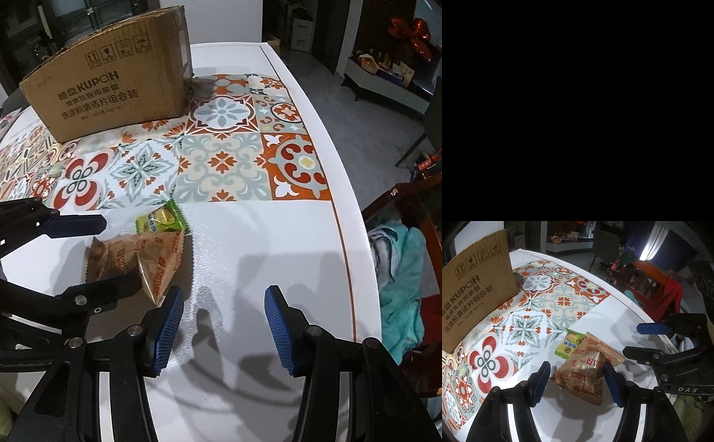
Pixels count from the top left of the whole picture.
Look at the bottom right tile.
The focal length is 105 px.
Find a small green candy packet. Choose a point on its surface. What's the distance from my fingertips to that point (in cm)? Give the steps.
Where the fingertips would meet: at (576, 363), depth ≈ 13.1 cm
Small green candy packet: at (569, 345), depth ≈ 14.4 cm
Ahead = object depth − fingertip depth = 14.4 − 13.1 = 1.3 cm
Right of the fingertips ≈ -0.9 cm
Down from the fingertips ≈ -2.3 cm
Distance = √(ahead² + right² + down²) = √(1.3² + (-0.9)² + (-2.3)²) = 2.8 cm
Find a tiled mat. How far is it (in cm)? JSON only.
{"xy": [547, 301], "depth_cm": 19.0}
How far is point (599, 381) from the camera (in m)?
0.102
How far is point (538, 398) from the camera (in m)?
0.074
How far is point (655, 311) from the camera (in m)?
0.420
